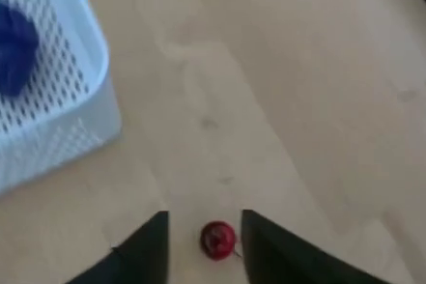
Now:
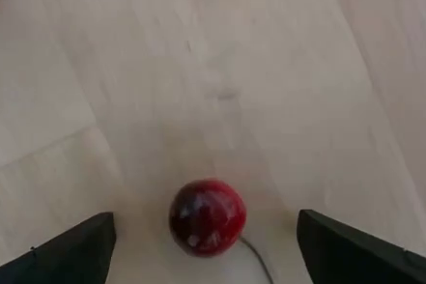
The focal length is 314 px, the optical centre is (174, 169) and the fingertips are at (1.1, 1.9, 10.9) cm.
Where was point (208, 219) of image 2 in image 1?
[218, 239]
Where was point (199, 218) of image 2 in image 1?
[213, 239]
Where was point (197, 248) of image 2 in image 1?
[213, 255]
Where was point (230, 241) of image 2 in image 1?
[229, 250]
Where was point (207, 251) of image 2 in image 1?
[218, 255]
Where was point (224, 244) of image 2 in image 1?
[226, 252]
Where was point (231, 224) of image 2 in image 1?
[229, 241]
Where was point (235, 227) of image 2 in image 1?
[231, 243]
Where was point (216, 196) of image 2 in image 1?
[222, 228]
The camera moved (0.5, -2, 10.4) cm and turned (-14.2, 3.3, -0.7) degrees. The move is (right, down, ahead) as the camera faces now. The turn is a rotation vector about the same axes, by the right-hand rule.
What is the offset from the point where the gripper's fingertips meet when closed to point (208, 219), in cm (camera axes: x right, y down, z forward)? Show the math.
In image 1: (218, 239)
Lens distortion: small
With the camera's turn undone = (218, 239) rotated by (14.2, -3.3, 0.7) degrees = (198, 160)
Parallax in y = 160 - 219 = -59 px
Pixels from centre = 160 - 169 = -9 px
Depth = (focal length × move down - pixels from centre × move ahead) / parallax = (314 × (-2) - (-9) × 10.4) / (-59) = (-628 - (-93.6)) / (-59) = -534.4 / (-59) = 9.1 cm
Right of the camera = (x - centre x) × depth / focal length = (208 - 174) × 9.1 / 314 = 1.0 cm
Down from the camera = (y - centre y) × depth / focal length = (219 - 169) × 9.1 / 314 = 1.4 cm
Offset = (right, down, depth) - fingertips = (1.0, 1.4, 9.1) - (1.1, 1.9, 10.9) = (-0.1, -0.5, -1.8) cm
Between the fingers? maybe
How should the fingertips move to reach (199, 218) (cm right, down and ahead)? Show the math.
In image 1: (213, 239)
Lens distortion: small
With the camera's turn undone = (213, 239) rotated by (14.2, -3.3, 0.7) degrees = (194, 160)
Parallax in y = 160 - 218 = -58 px
Pixels from centre = 160 - 169 = -9 px
Depth = (focal length × move down - pixels from centre × move ahead) / parallax = (314 × (-2) - (-9) × 10.4) / (-58) = (-628 - (-93.6)) / (-58) = -534.4 / (-58) = 9.2 cm
Right of the camera = (x - centre x) × depth / focal length = (199 - 174) × 9.2 / 314 = 0.7 cm
Down from the camera = (y - centre y) × depth / focal length = (218 - 169) × 9.2 / 314 = 1.4 cm
Offset = (right, down, depth) - fingertips = (0.7, 1.4, 9.2) - (1.1, 1.9, 10.9) = (-0.4, -0.5, -1.7) cm
Between the fingers? yes
